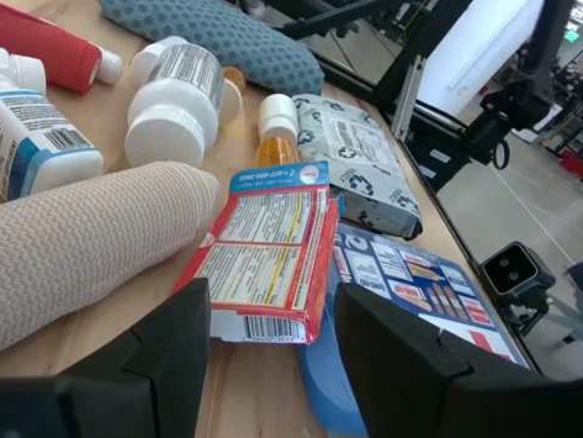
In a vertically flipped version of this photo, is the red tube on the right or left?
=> Left
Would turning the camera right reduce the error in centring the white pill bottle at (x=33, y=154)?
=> No
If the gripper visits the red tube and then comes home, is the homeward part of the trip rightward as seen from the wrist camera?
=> Yes
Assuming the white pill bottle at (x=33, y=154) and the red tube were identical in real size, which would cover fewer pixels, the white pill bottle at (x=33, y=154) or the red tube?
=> The red tube
